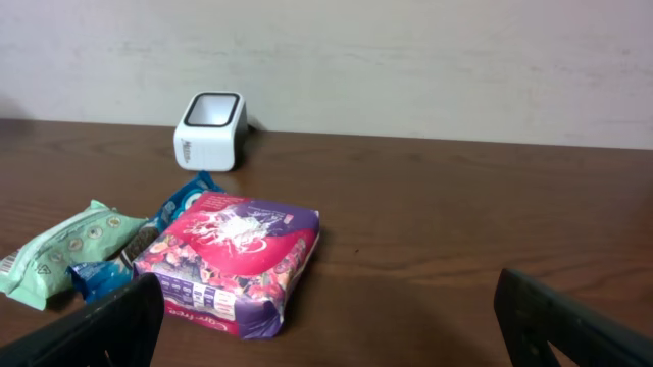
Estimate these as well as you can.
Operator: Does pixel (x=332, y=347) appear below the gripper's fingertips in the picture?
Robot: Yes.
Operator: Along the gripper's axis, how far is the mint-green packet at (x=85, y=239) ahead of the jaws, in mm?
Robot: It's 186 millimeters.
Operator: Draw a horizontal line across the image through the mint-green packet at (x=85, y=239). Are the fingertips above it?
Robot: No.
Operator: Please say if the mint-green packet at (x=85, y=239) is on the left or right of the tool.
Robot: Confirmed: left.
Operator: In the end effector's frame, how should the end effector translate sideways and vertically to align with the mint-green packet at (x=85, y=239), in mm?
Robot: Go 227 millimeters to the left and 107 millimeters down.
